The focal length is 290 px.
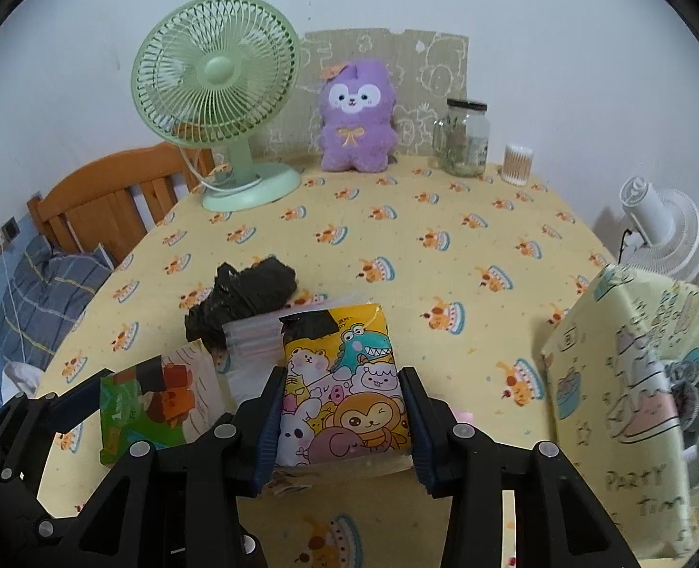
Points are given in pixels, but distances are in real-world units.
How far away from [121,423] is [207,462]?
81 millimetres

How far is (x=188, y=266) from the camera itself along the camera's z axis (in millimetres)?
304

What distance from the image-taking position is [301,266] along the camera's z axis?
28.9 cm

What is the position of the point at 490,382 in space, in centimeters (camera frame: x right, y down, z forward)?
(9.9, 6.7, 17.9)

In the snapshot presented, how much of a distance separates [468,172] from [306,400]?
490 millimetres

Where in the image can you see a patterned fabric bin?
(631, 394)

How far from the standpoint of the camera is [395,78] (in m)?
0.461

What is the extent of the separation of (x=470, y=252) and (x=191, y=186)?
2.026 feet

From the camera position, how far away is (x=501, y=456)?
6.5 cm

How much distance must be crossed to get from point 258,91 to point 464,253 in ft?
1.025

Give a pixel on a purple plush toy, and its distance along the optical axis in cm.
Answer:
(355, 118), 43.4 cm

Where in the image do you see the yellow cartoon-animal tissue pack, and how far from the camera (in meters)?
[343,389], 0.099 meters

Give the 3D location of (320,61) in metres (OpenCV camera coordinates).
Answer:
(-0.052, -0.433, 0.448)

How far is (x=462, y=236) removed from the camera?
0.318 m

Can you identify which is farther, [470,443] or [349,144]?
[349,144]

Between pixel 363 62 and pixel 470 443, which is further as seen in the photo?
pixel 363 62

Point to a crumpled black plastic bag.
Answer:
(241, 299)

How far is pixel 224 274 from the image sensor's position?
0.214 m

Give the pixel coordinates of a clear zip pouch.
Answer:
(255, 337)

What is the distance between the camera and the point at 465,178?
467 millimetres

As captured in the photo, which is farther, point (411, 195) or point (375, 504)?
point (411, 195)

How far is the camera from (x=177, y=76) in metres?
0.231
